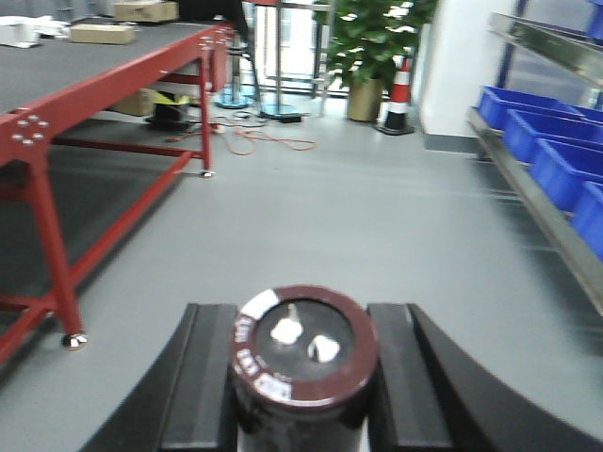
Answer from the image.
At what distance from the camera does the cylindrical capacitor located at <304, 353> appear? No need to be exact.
0.1 metres.

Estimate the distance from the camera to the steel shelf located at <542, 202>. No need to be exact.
1.7 metres.

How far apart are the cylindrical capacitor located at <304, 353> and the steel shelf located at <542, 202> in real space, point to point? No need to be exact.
1.9 metres.

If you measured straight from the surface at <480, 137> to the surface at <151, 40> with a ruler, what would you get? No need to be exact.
1.7 metres.

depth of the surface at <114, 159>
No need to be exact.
2.8 metres.

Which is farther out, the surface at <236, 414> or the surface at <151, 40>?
The surface at <151, 40>.

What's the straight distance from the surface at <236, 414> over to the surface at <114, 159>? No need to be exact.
3.0 metres.

